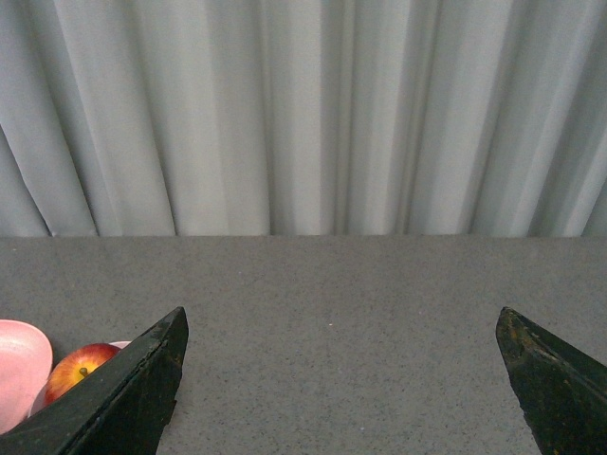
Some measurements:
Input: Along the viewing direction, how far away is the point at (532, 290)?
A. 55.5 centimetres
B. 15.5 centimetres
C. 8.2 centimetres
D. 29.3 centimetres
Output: A
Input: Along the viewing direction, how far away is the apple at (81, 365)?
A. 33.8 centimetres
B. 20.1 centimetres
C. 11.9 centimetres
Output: A
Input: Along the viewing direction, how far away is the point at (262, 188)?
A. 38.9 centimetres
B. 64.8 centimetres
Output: B
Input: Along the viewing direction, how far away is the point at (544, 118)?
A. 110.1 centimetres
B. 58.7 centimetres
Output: B
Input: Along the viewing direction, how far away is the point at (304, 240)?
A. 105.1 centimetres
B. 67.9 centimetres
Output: B
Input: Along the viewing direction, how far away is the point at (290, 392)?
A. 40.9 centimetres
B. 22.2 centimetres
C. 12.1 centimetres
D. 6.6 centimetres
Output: A
